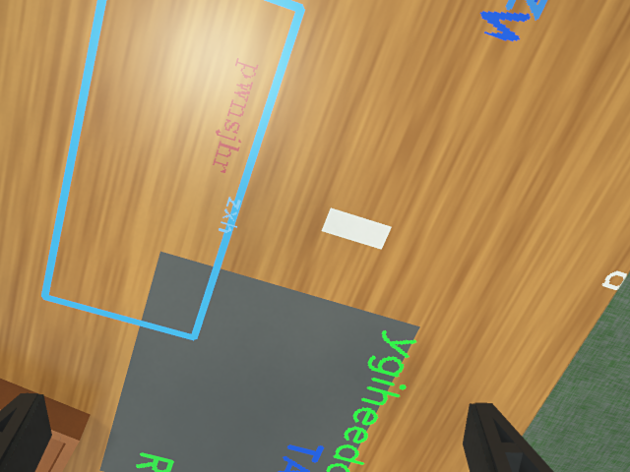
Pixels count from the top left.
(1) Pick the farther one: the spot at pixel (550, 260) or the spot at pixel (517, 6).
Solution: The spot at pixel (550, 260) sits farther back.
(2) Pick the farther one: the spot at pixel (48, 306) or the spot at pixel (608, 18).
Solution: The spot at pixel (48, 306) sits farther back.
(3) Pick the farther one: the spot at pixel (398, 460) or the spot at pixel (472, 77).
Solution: The spot at pixel (398, 460) sits farther back.
